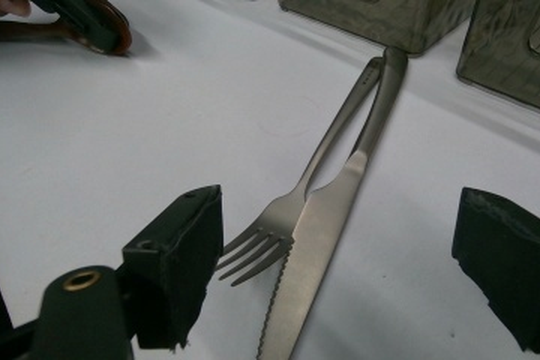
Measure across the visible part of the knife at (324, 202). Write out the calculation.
Physical span ≈ 2.1 cm
Edge pixels: (309, 196), (348, 212)
Apparent span = √((348 − 309)² + (212 − 196)²) = 42 px
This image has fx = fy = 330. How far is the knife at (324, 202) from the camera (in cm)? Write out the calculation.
Distance from the camera = focal length × physical span / apparent span = 330 × 2.1 / 42 = 16.5 cm
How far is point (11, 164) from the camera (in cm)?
20.3
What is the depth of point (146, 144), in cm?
20.2
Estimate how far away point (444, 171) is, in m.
0.167
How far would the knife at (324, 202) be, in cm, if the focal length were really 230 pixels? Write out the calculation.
Distance from the camera = focal length × physical span / apparent span = 230 × 2.1 / 42 = 11.5 cm
